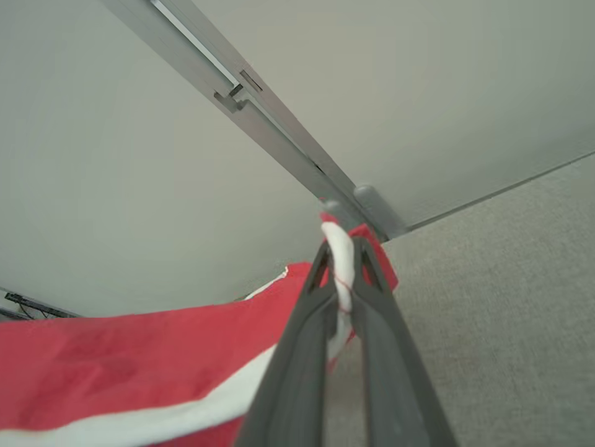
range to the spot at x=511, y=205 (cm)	23
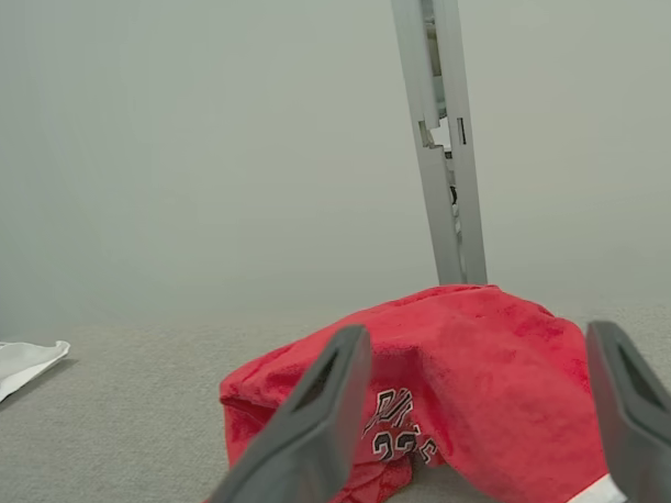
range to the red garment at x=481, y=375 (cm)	24
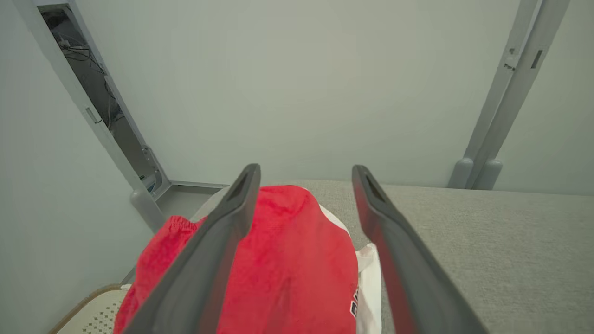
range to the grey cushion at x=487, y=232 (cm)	25
